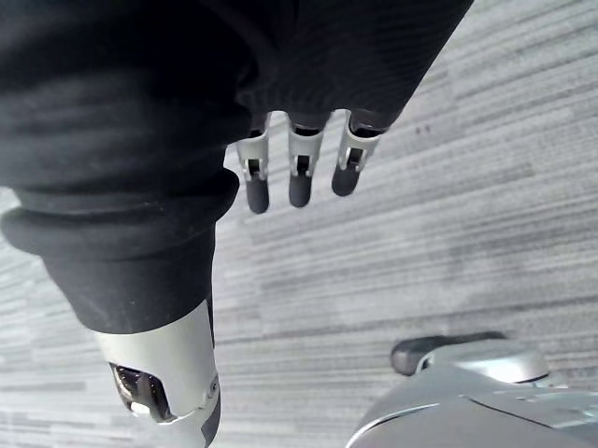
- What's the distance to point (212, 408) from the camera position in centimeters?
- 8 cm.
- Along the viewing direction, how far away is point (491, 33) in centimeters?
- 50 cm.
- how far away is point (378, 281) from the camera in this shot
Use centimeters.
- 55 cm.
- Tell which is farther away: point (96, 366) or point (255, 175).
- Point (96, 366).
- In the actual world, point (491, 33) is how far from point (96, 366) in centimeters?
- 136 cm.
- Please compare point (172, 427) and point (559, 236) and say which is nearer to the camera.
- Point (172, 427).
